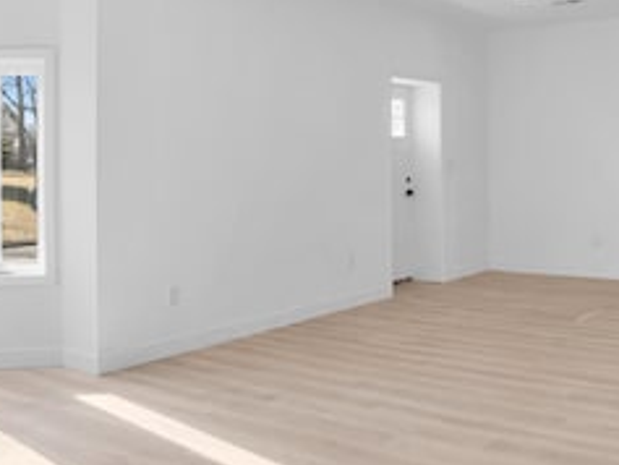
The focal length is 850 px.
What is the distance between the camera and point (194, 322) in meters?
5.89

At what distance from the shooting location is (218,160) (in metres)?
5.98

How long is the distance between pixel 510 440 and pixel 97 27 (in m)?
3.29

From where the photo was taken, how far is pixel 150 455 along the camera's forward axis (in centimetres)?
381

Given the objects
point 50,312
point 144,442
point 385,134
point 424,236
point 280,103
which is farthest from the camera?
point 424,236

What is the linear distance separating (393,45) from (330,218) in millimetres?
1902

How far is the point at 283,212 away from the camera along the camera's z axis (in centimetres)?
663

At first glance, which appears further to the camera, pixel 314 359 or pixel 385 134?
pixel 385 134

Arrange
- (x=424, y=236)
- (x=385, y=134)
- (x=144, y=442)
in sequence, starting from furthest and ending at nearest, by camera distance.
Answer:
1. (x=424, y=236)
2. (x=385, y=134)
3. (x=144, y=442)

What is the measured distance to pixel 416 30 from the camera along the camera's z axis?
8269mm

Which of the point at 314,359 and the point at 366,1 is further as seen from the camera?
the point at 366,1

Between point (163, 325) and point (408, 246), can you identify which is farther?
point (408, 246)

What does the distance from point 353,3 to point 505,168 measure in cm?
326

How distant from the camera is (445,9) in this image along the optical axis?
8.18 metres

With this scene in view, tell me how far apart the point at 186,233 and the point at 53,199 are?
0.90 meters

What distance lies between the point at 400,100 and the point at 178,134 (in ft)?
12.4

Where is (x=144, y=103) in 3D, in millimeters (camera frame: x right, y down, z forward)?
(-1042, -832, 5395)

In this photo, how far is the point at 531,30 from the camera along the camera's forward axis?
936cm

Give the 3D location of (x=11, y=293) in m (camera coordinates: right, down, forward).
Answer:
(-1.86, 0.37, 5.42)

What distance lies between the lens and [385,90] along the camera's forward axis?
7.76 meters

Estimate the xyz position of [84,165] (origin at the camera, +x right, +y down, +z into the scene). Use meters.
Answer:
(-1.36, -0.41, 5.19)

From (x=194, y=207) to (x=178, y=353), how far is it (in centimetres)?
98

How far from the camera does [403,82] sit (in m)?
8.48
